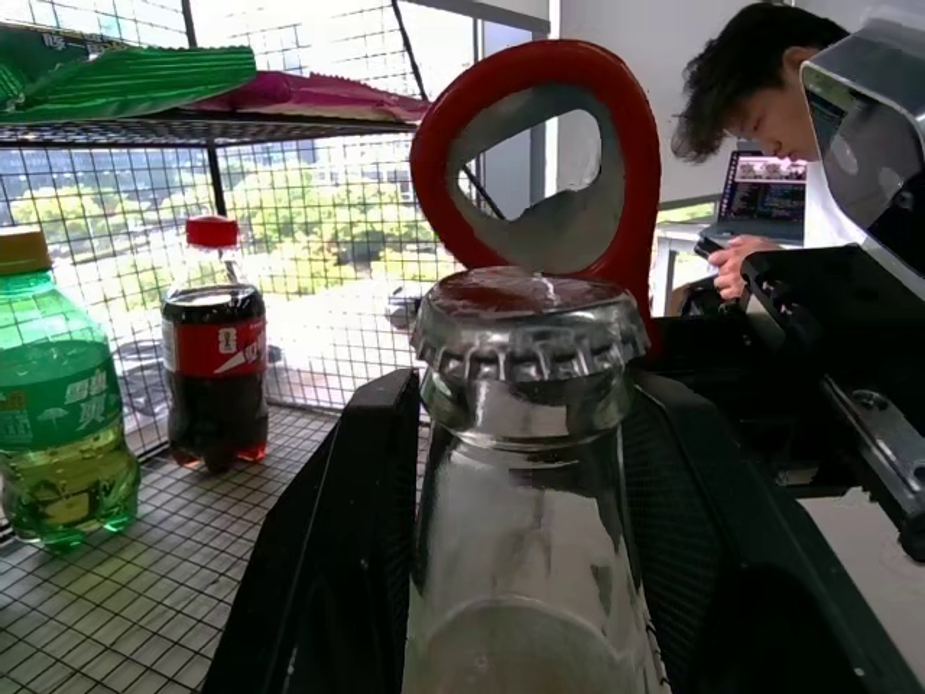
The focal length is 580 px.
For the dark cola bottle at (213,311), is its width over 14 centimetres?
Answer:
No
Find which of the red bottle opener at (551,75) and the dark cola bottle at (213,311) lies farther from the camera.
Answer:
dark cola bottle
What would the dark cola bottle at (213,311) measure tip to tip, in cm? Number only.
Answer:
15.8
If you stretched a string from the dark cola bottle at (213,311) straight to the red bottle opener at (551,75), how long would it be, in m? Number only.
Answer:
0.296
